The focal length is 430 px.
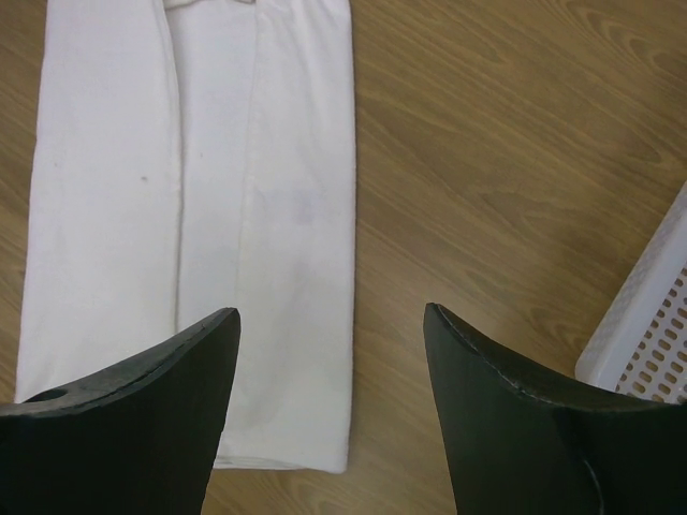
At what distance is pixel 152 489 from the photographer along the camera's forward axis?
83 millimetres

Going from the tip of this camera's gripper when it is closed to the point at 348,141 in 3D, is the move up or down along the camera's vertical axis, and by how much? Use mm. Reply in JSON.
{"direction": "up", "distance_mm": 116}

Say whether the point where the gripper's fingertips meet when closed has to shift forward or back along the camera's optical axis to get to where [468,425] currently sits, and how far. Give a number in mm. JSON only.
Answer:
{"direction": "back", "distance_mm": 51}

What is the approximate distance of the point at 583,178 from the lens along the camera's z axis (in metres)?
0.34

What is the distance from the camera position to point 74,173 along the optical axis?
0.35 m

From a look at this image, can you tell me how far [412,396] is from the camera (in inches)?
12.84

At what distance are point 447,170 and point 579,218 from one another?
0.11 m

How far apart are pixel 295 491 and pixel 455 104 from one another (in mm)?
333

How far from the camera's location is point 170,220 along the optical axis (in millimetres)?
343

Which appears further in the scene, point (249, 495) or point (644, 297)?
point (249, 495)

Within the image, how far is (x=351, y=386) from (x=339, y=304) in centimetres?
6.4

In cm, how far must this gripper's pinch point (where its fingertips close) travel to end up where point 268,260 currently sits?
19.7

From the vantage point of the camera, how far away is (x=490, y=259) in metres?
0.34

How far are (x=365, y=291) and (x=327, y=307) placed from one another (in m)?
0.03

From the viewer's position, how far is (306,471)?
1.059 feet

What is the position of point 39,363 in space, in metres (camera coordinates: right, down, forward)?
(-0.246, 0.082, 0.337)

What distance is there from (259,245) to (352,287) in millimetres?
81

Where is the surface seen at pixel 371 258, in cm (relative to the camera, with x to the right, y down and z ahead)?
(2.1, -0.2, 33.8)

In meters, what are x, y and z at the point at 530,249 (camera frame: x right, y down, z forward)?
(0.147, -0.009, 0.335)

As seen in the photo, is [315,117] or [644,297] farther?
[315,117]

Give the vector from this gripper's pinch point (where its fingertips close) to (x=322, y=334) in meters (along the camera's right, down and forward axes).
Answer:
(-0.013, 0.038, 0.182)

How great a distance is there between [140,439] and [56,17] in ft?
1.39

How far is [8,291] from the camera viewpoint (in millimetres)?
345

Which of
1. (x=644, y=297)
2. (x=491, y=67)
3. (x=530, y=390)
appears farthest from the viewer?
(x=491, y=67)

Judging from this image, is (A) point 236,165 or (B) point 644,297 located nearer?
(B) point 644,297

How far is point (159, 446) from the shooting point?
0.284 feet

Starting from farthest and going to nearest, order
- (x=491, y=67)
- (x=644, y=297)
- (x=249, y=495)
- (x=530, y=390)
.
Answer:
1. (x=491, y=67)
2. (x=249, y=495)
3. (x=644, y=297)
4. (x=530, y=390)
